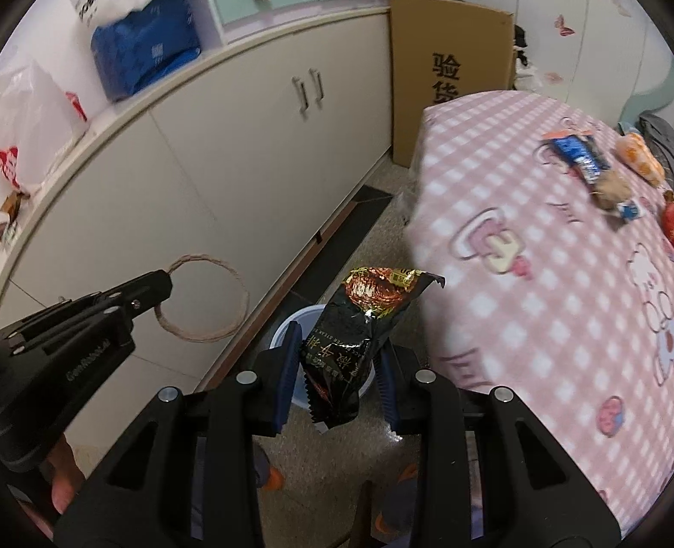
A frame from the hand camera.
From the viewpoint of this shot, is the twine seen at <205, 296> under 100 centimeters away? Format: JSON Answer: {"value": true}
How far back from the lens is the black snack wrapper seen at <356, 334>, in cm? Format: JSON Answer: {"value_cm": 10}
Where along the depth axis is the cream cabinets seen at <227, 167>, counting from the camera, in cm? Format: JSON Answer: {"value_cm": 51}
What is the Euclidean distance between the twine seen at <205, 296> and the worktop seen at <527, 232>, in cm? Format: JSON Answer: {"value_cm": 67}
